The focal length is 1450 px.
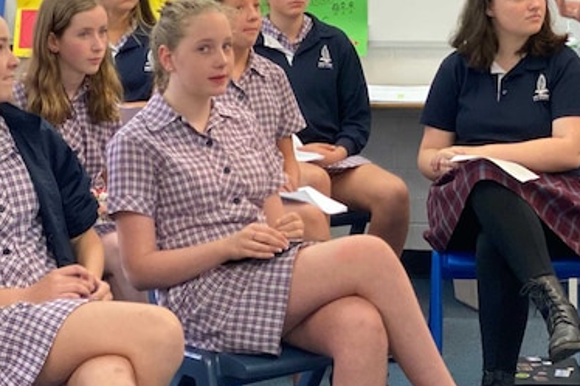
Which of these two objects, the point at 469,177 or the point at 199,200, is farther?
the point at 469,177

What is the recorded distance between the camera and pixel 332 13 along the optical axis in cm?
500

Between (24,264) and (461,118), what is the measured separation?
1.51m

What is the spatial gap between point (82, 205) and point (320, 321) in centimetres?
48

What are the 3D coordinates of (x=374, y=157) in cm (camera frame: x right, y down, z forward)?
(30, -13, 515)

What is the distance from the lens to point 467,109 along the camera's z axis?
3.70 meters

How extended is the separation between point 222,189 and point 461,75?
43.9 inches

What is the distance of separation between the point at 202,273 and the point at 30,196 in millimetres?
372

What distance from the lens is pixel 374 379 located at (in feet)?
8.64

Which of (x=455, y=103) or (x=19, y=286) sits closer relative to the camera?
(x=19, y=286)

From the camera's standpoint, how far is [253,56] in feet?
12.0

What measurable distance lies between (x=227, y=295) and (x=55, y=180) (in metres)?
0.38

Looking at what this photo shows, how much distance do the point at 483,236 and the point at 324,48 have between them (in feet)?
2.89

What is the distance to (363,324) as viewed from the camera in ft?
8.65

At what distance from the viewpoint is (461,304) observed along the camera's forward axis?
4.79 meters

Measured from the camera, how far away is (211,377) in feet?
8.73

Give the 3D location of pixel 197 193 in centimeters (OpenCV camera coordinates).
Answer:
(-18, 0, 280)

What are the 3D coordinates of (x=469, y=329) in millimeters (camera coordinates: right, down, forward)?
(551, 419, 4474)

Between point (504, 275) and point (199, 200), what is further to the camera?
point (504, 275)

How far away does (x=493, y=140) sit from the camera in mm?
3669

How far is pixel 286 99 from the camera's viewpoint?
3.55 meters
